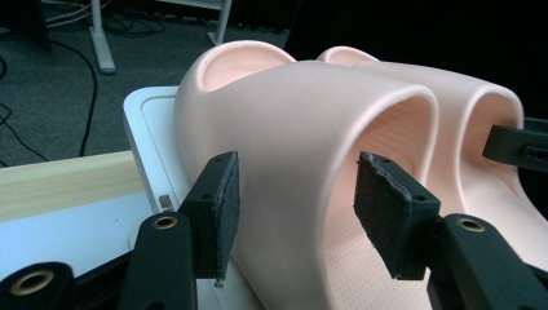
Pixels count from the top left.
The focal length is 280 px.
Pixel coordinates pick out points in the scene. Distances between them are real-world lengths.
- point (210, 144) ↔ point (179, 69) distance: 67.6 inches.
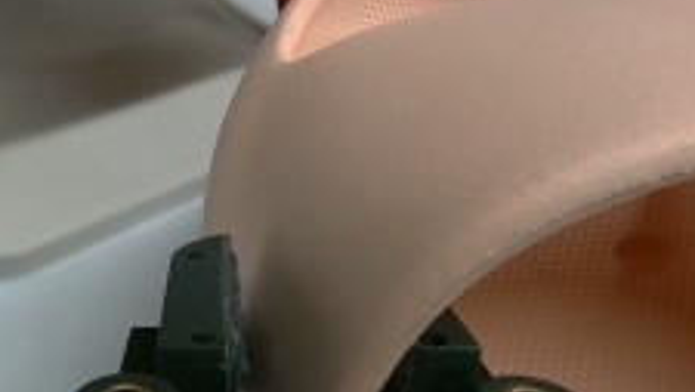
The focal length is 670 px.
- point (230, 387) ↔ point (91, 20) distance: 11.7 inches.
